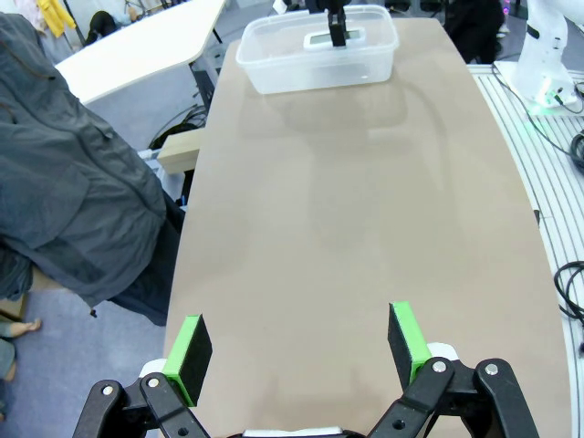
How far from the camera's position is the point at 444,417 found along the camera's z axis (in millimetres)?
340

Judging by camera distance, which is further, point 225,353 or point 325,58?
point 325,58

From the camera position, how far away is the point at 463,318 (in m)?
0.398

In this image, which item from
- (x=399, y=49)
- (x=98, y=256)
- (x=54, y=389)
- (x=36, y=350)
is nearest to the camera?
(x=98, y=256)

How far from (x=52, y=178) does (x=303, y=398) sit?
19.98 inches

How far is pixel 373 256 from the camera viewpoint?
18.48 inches

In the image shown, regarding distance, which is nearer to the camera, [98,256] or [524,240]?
[524,240]

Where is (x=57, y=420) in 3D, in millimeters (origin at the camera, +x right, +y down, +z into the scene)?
(-1372, 1135, 1314)

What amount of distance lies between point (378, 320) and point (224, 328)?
0.219 meters

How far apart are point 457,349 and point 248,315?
0.296 metres

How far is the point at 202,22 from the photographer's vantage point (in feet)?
3.252

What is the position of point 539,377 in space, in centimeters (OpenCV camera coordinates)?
(33.5, 20.9, 32.8)

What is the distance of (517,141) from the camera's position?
2.166 feet

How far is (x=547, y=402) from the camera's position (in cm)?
30.7

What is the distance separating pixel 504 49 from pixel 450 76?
2096 millimetres

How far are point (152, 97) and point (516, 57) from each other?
295.8 centimetres

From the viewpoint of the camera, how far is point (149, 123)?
233.9 centimetres

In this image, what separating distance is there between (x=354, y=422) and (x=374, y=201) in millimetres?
328

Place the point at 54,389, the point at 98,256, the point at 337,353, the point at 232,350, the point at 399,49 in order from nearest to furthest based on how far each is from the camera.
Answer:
1. the point at 337,353
2. the point at 232,350
3. the point at 98,256
4. the point at 399,49
5. the point at 54,389

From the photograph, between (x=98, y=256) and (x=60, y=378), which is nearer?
(x=98, y=256)

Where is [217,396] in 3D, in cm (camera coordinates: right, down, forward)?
(-10.7, 24.2, 41.4)

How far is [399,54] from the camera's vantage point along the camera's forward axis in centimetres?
68.3

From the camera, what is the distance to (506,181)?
47.8 centimetres
